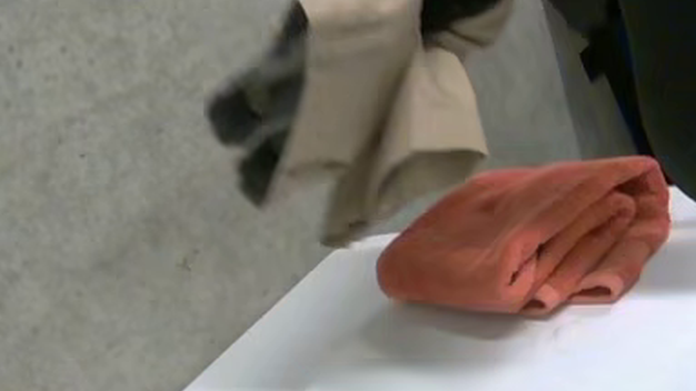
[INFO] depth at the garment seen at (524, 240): 55.4 centimeters.
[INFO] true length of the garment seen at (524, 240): 25.3 centimeters.
